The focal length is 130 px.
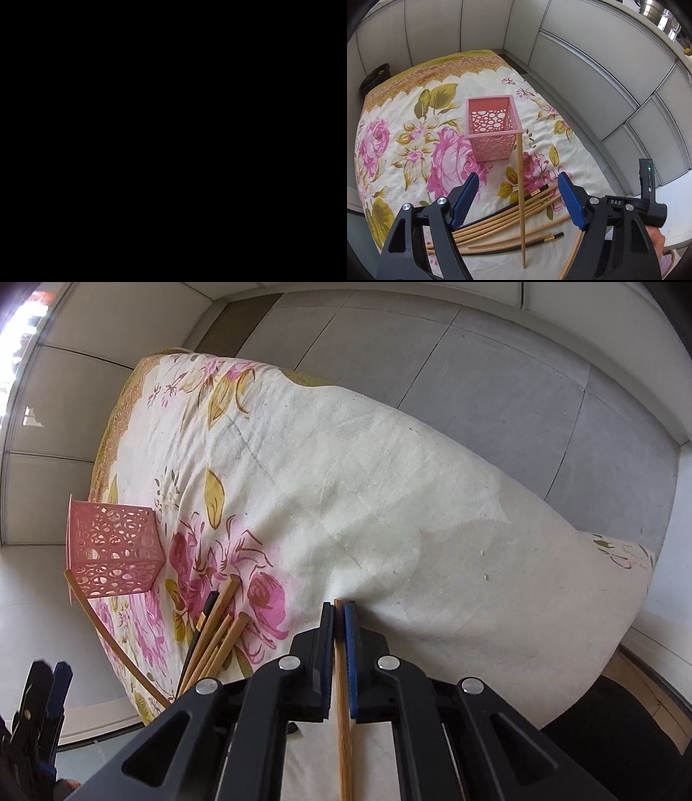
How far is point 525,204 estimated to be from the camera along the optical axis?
22.0 centimetres

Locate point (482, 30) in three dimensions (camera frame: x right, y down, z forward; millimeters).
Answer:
(-293, -872, 744)

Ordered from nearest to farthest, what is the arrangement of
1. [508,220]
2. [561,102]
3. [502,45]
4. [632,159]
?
1. [508,220]
2. [632,159]
3. [561,102]
4. [502,45]

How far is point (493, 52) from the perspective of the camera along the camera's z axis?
482 mm

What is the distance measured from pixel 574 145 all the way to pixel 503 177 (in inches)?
7.52

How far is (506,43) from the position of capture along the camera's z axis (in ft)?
3.14

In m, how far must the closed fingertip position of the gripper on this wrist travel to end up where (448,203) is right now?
0.07

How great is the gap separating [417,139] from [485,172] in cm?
17.8

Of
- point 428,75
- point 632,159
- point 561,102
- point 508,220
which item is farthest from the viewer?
point 561,102

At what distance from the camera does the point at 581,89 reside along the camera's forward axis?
2.090 ft

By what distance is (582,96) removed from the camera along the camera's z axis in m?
0.65

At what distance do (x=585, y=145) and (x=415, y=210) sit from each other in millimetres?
831

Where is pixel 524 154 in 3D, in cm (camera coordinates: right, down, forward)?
(1.1, 2.8, 27.4)

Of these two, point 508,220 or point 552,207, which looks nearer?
point 508,220

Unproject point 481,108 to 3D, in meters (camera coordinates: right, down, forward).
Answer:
(-0.062, -0.054, 0.209)

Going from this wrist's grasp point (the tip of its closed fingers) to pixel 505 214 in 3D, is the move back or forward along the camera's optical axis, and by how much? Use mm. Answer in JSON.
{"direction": "forward", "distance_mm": 74}

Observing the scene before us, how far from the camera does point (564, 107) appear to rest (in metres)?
0.84

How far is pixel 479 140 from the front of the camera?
0.18 meters

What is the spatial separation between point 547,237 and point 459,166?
213 millimetres

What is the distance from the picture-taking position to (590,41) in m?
0.44

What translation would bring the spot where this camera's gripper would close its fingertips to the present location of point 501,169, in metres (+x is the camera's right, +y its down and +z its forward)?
(-0.034, 0.019, 0.120)

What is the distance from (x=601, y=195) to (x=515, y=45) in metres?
1.12

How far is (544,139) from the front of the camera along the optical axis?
0.30m

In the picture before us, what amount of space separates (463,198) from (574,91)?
76.7cm

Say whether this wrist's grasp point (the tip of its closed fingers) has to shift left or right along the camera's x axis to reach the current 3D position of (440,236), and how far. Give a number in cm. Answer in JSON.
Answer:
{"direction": "left", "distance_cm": 4.1}

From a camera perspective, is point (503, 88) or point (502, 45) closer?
point (503, 88)
